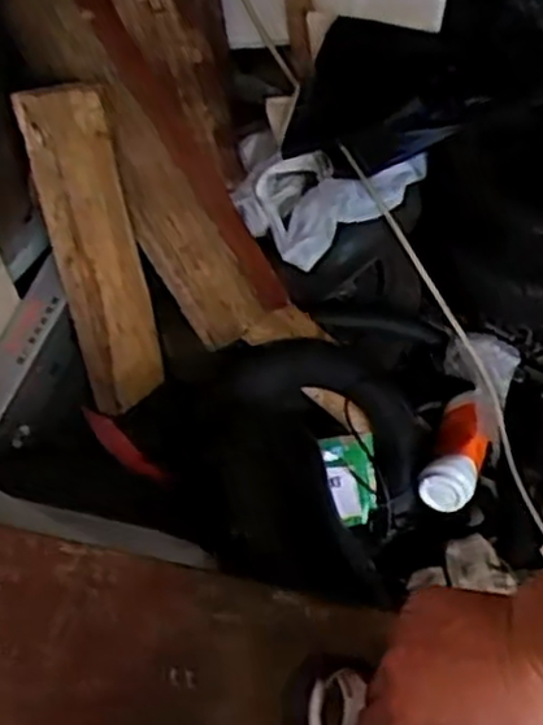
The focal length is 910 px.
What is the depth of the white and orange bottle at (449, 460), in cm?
101.4
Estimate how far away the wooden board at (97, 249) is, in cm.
96.1
